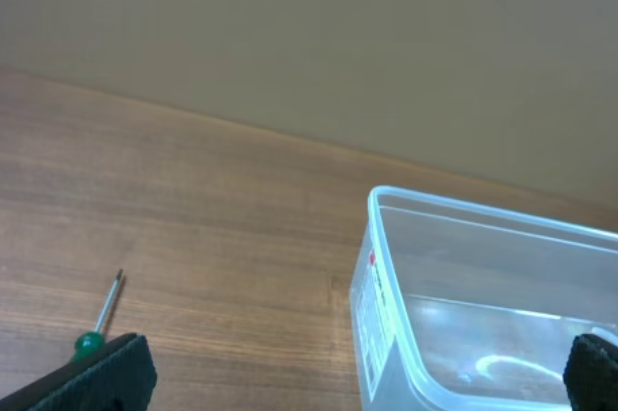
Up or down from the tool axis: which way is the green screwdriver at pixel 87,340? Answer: In the gripper's frame, the vertical direction toward the green screwdriver at pixel 87,340 is down.
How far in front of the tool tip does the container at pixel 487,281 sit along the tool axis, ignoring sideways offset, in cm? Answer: 24.9 cm ahead.
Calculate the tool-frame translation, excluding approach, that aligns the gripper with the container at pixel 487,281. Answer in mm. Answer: In the gripper's frame, pointing the fingers straight at the container at pixel 487,281 calls for a shift of 111 mm to the right and 166 mm down.
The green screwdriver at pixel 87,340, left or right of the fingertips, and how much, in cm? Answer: 16.2 cm to the left to line up with the green screwdriver at pixel 87,340.
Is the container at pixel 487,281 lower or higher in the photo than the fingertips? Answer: In the photo, the container at pixel 487,281 appears higher than the fingertips.
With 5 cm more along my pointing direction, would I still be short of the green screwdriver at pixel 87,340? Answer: Yes
